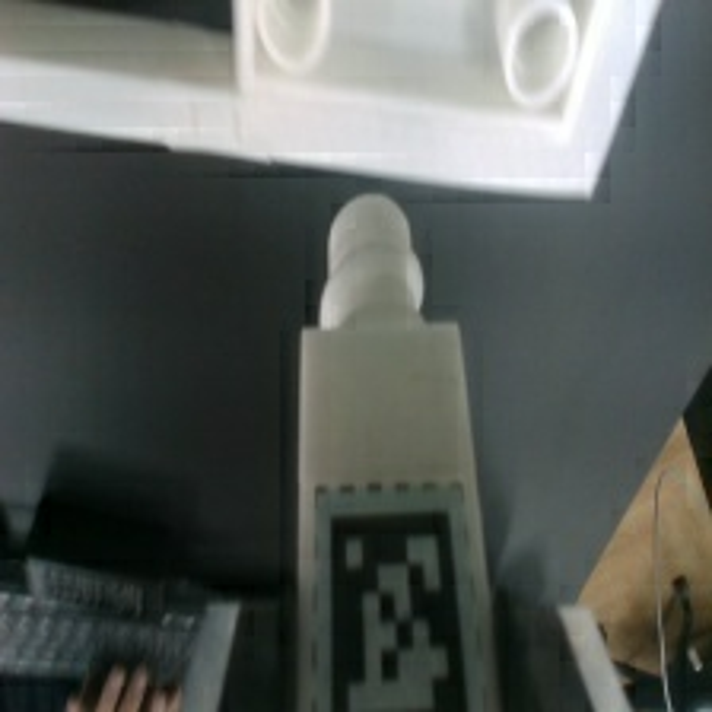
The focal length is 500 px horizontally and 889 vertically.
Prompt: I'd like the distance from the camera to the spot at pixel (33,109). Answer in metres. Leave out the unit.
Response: 0.247

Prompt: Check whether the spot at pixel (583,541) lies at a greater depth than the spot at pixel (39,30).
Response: yes

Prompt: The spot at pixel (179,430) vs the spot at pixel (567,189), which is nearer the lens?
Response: spot at pixel (567,189)

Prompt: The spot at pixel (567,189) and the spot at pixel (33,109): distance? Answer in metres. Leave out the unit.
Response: 0.273

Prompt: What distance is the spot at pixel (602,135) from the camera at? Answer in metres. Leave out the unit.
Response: 0.255

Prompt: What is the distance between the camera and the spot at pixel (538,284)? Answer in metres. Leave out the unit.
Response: 0.340

